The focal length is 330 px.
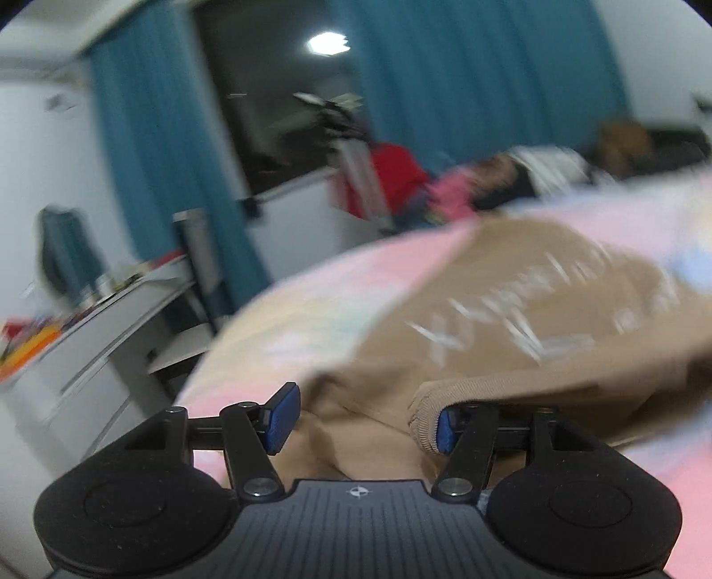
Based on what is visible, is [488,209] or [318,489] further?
[488,209]

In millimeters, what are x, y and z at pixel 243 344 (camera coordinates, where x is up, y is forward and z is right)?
(-60, 474, -168)

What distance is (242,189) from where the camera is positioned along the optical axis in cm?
173.9

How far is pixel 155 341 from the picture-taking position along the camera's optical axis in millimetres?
1697

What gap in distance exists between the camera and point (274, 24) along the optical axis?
1.350 m

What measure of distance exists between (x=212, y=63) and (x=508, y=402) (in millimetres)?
2184

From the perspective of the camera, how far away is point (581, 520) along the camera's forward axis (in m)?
0.042

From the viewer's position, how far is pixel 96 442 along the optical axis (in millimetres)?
752

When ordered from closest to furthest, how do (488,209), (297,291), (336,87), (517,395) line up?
1. (517,395)
2. (297,291)
3. (488,209)
4. (336,87)

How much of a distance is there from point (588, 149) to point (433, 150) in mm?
914

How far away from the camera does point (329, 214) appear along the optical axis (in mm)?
1691

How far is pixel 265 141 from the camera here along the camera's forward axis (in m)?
1.687

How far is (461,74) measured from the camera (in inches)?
50.68

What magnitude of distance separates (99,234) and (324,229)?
4.263ft

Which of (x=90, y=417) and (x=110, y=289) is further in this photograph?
(x=110, y=289)

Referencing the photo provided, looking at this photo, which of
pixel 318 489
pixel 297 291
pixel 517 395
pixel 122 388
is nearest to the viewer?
pixel 318 489

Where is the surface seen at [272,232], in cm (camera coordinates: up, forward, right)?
(39.2, 175.3, -45.9)

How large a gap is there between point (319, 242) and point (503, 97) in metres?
1.263

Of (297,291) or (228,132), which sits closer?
(297,291)

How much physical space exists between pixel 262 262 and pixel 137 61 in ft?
5.051

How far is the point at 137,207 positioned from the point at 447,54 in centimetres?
191.1

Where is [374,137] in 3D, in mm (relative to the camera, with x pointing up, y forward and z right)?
(778, 1418, 89)

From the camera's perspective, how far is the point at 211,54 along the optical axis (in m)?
1.417
